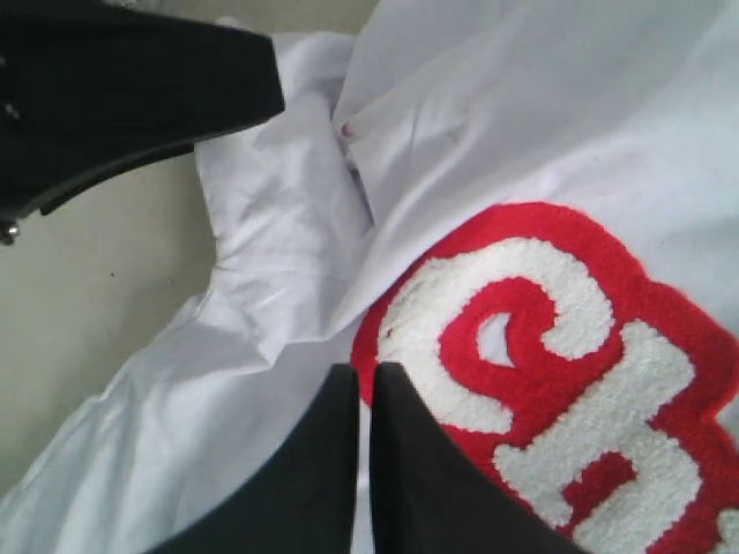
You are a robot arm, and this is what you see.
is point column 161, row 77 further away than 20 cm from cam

No.

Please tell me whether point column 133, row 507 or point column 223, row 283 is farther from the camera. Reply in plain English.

It would be point column 133, row 507.

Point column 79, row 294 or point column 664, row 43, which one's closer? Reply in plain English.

Point column 664, row 43, it seems.

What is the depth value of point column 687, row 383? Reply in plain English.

It's roughly 15.8 cm from the lens.

